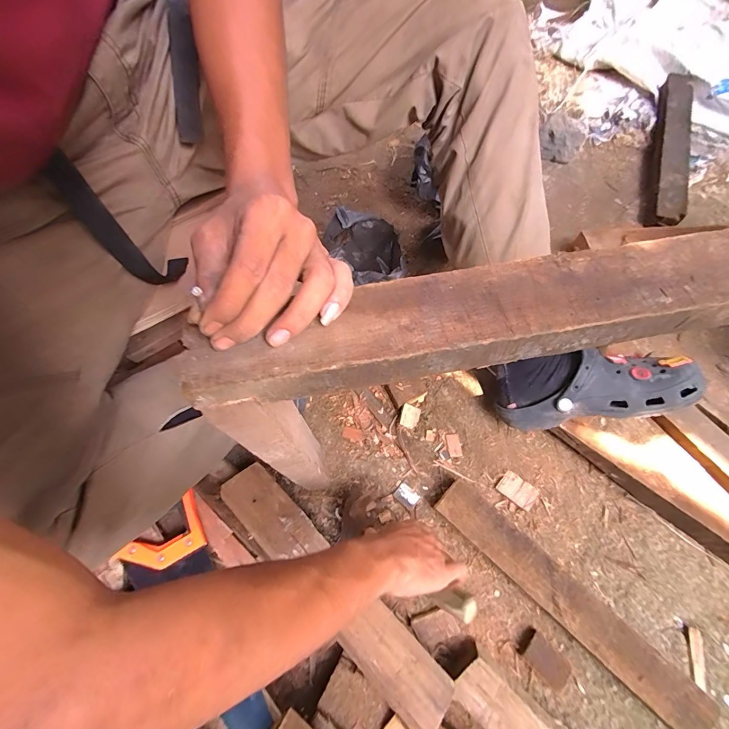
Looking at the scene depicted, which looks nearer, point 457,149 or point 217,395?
point 217,395

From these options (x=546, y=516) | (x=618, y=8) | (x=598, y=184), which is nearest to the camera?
(x=546, y=516)

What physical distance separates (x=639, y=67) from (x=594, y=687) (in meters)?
1.339

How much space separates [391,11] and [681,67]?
0.997 meters

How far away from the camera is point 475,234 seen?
454 mm

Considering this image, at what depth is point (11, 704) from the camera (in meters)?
0.136

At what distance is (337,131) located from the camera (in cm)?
43.7

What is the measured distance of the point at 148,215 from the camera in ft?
1.300

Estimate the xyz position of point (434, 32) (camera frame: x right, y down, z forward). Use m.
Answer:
(0.070, -0.331, 0.365)

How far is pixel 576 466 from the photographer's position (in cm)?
58.0

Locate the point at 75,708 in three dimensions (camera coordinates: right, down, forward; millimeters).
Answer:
(-119, 142, 150)

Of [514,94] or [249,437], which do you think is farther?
[514,94]

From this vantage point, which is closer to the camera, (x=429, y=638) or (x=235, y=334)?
(x=235, y=334)

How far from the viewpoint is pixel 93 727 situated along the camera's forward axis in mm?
153

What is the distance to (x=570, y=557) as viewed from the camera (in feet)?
1.736

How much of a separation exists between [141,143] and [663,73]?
1.228 m

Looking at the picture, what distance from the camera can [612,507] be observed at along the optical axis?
55.4cm

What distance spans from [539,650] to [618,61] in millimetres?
1318

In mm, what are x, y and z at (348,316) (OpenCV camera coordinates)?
(-10, -30, 230)

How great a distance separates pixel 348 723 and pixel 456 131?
2.346 ft

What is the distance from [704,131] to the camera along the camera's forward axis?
847 millimetres

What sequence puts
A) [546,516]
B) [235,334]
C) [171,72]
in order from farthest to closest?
[546,516] > [171,72] > [235,334]
